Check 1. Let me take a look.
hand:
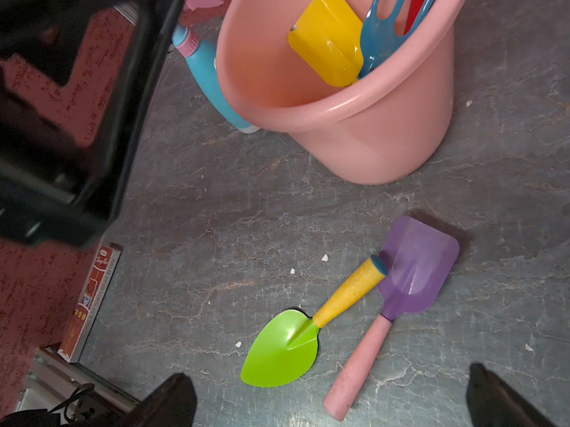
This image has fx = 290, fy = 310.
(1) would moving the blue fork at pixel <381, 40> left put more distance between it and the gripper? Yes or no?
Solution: No
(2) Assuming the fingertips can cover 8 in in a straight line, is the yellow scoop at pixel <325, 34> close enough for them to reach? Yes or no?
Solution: No
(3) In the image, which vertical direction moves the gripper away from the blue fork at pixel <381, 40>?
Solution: Down
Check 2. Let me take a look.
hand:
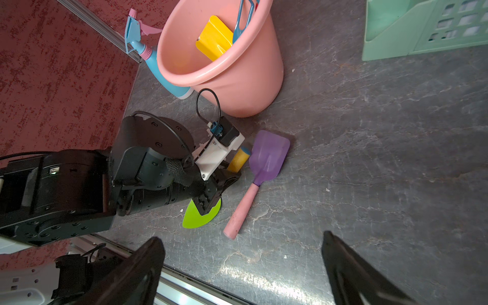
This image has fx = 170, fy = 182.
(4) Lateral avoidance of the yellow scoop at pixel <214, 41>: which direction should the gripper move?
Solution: Right
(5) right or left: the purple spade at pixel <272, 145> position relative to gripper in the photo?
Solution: Right
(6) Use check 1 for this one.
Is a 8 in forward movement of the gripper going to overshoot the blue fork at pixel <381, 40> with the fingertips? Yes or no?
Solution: No
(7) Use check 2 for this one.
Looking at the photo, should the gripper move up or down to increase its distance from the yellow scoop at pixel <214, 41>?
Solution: Down
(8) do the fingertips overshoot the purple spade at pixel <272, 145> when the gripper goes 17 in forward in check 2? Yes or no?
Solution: Yes
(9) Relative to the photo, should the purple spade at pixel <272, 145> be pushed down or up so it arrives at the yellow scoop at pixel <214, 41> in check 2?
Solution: Up
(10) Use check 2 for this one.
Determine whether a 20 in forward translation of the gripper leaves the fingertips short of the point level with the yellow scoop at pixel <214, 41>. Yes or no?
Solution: No
